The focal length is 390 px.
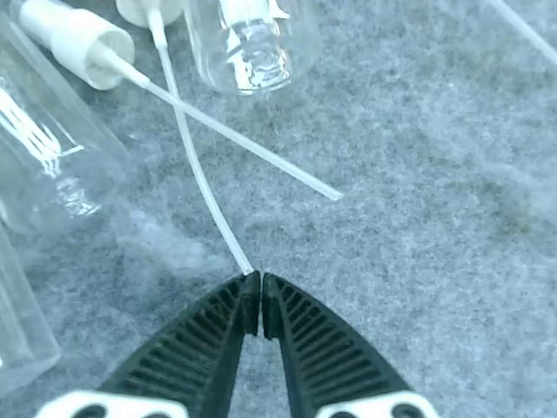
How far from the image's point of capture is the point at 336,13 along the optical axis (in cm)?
15.4

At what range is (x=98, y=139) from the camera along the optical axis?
0.147 metres

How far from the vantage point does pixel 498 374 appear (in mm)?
134

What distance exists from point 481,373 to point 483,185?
6.5cm

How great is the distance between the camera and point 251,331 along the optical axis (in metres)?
0.120

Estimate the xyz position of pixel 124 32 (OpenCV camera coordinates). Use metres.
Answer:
(-0.058, -0.063, 0.140)

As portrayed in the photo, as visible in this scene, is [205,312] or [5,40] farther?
[5,40]

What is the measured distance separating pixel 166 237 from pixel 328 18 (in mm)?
104

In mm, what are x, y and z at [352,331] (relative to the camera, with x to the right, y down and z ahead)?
(16, 31, 99)

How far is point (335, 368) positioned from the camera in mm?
87

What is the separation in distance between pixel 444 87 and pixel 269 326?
10.8cm

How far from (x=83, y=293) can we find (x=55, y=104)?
0.072m

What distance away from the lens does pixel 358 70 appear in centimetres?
15.0

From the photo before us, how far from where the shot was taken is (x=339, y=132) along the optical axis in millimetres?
147

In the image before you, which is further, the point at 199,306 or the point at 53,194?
the point at 53,194

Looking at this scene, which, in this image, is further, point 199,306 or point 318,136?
point 318,136

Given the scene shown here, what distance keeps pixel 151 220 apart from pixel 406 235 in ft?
0.303

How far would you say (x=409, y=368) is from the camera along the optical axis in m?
0.135

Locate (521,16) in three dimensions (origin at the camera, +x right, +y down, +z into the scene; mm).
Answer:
(91, -75, 152)

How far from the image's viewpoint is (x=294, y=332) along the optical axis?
100mm

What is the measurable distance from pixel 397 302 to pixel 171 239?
84 millimetres
